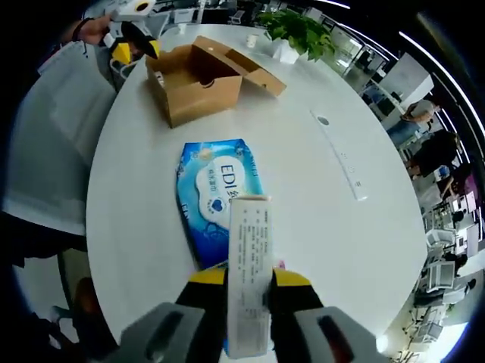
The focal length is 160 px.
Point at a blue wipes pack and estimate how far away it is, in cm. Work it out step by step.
Location: (216, 172)
Edges: (181, 209), (260, 187)
Apparent size = sqrt((260 - 181)**2 + (209 - 187)**2) = 82 px
Physical size ~ 11.5 cm
Distance from the camera = focal length * physical size / apparent size = 160 * 11.5 / 82 = 22.4 cm
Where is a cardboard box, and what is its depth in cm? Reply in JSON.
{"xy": [204, 71], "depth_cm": 34.1}
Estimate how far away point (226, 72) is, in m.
0.28
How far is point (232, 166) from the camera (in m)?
0.23
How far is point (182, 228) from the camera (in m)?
0.21
